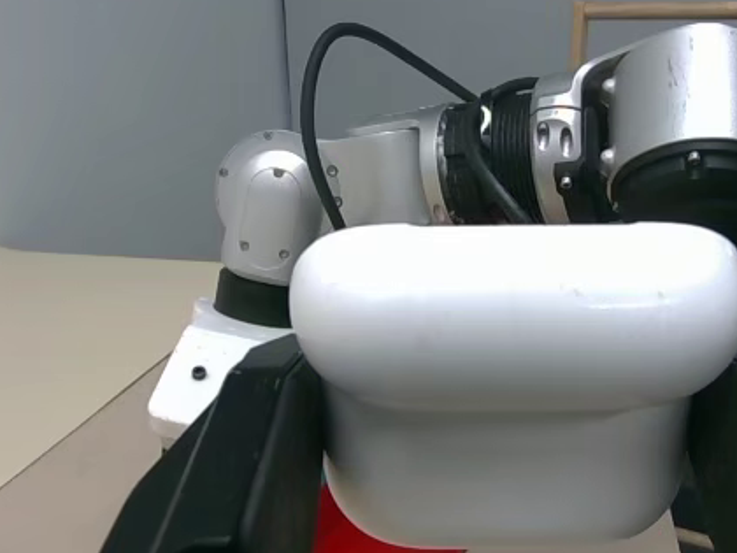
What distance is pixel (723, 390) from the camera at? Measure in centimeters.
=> About 7.7cm.
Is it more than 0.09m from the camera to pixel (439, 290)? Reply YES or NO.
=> NO.
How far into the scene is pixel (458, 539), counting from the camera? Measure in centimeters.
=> About 9.0cm.
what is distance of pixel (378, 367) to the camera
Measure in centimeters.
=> About 7.4cm.
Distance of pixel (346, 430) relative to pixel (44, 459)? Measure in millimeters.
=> About 393mm.
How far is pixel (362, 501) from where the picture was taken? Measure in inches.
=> About 3.6in.
